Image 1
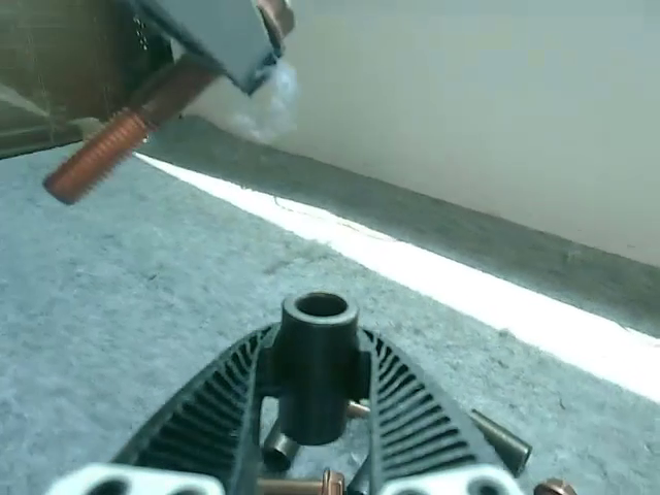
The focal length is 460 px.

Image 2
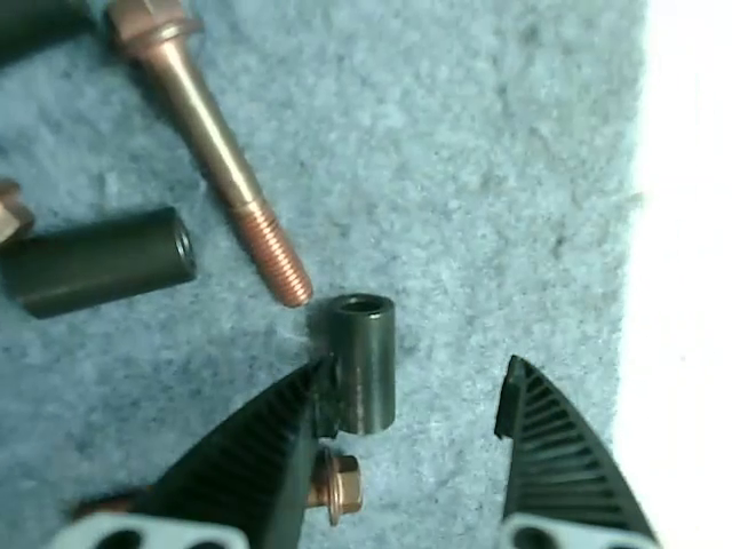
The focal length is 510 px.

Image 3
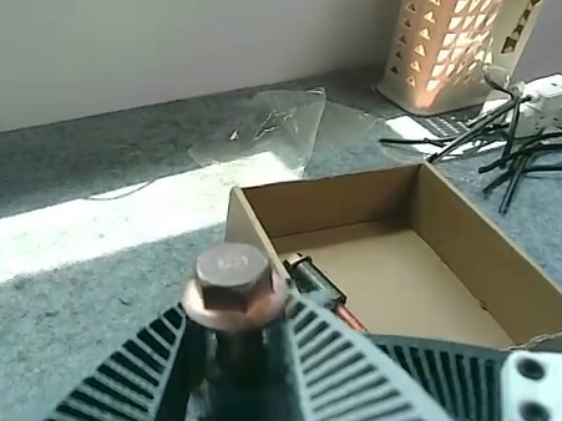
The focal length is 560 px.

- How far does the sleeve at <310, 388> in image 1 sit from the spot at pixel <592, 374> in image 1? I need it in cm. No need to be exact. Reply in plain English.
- Roughly 26 centimetres in a straight line.
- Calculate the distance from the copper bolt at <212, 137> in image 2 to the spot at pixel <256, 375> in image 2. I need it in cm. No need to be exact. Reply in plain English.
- They're about 6 centimetres apart.
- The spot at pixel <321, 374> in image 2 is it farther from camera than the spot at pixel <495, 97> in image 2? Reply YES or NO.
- NO
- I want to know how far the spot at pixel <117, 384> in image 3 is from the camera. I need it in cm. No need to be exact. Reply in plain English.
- The depth is 10 centimetres.
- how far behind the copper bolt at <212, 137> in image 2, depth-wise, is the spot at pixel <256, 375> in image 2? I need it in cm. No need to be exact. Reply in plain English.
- 3 centimetres farther.
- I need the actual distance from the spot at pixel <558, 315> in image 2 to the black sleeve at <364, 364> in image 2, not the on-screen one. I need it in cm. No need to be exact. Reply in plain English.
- About 7 centimetres, straight-line.
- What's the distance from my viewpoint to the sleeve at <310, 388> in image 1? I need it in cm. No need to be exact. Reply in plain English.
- The depth is 11 centimetres.
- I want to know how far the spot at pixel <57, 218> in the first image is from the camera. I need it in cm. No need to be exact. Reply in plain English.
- 46 centimetres.
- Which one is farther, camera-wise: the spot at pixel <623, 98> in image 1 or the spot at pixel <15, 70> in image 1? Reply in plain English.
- The spot at pixel <15, 70> in image 1 is further.
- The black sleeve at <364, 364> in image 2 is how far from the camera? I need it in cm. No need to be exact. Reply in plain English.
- Estimated at 13 centimetres.
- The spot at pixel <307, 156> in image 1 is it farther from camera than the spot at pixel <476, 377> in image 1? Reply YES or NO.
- YES
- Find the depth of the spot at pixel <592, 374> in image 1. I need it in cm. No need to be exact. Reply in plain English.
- 30 centimetres from the camera.
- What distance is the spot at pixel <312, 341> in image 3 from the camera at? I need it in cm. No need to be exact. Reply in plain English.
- The spot at pixel <312, 341> in image 3 sits about 11 centimetres away.
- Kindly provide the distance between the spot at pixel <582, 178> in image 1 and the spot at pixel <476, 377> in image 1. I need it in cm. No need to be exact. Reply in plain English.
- They're about 24 centimetres apart.
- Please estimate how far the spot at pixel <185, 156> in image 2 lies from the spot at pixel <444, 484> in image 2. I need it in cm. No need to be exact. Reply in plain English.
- It comes to 13 centimetres.
